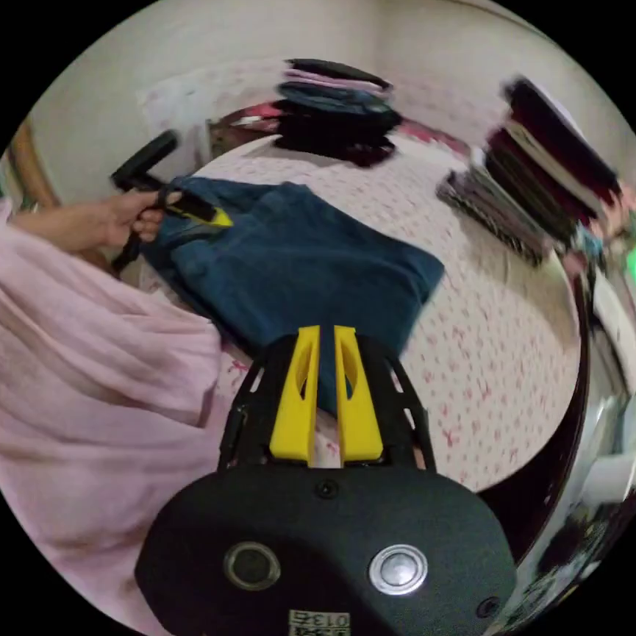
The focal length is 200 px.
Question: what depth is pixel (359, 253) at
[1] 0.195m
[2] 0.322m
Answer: 2

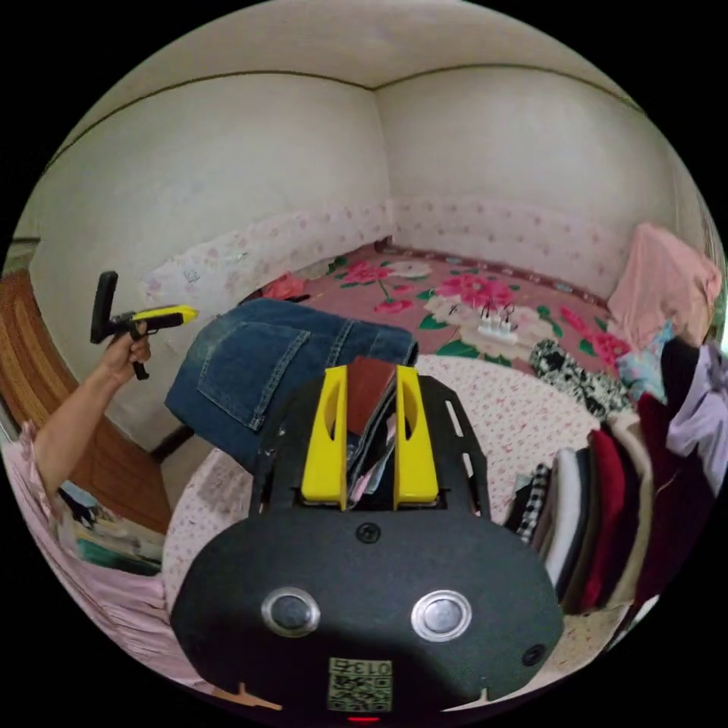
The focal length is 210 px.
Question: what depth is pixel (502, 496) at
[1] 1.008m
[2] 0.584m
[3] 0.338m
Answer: 3

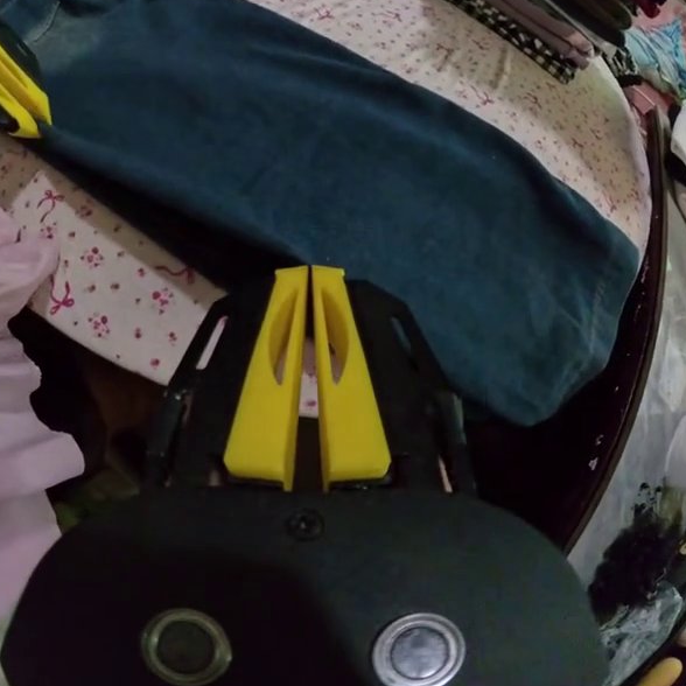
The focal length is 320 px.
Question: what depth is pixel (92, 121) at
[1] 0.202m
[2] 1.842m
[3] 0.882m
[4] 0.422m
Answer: 1

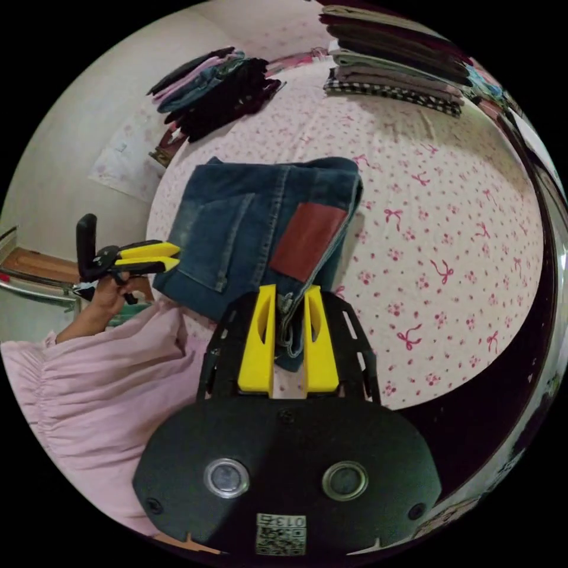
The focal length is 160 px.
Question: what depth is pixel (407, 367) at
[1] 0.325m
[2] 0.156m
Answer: 2

